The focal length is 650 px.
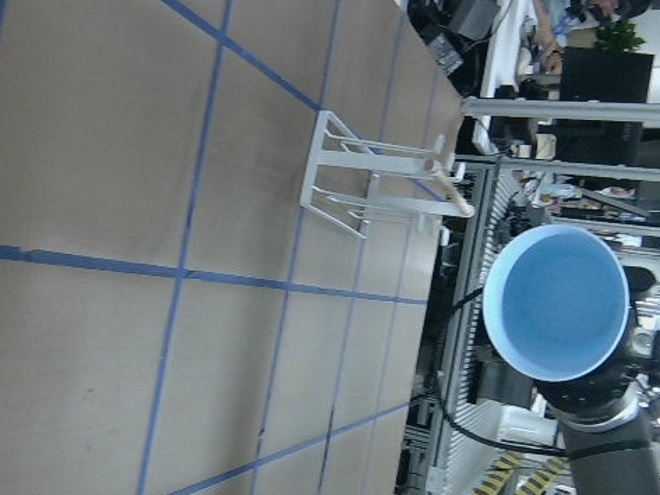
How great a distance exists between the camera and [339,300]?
101.9 cm

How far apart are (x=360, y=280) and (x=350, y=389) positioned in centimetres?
19.6

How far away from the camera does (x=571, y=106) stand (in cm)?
142.9

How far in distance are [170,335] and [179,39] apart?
27.9cm

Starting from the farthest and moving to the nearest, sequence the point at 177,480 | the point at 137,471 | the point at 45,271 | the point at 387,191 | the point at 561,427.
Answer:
1. the point at 387,191
2. the point at 177,480
3. the point at 137,471
4. the point at 561,427
5. the point at 45,271

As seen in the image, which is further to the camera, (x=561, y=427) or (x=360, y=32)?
(x=360, y=32)

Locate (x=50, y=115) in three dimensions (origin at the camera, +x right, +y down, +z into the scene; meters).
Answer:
(-0.204, -0.097, 0.478)

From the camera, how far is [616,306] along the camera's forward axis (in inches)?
15.98

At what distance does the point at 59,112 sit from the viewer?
19.05 inches

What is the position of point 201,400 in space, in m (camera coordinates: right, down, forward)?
(-0.141, 0.169, 0.703)

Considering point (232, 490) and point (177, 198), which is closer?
point (177, 198)

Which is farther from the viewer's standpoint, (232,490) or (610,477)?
(232,490)

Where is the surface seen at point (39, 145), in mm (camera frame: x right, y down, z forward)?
(-210, -74, 472)

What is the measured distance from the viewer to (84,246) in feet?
1.708

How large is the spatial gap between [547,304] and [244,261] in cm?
40.1

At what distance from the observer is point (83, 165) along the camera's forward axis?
51.1 cm

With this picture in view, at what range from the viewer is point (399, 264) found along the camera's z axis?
1265mm

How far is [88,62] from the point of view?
1.651 ft

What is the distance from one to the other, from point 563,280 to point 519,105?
1.131 meters

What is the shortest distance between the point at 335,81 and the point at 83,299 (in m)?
0.501

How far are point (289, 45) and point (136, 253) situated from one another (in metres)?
0.336

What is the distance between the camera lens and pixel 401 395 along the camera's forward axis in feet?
4.613

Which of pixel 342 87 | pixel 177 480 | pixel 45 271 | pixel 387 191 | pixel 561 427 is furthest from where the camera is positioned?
pixel 387 191
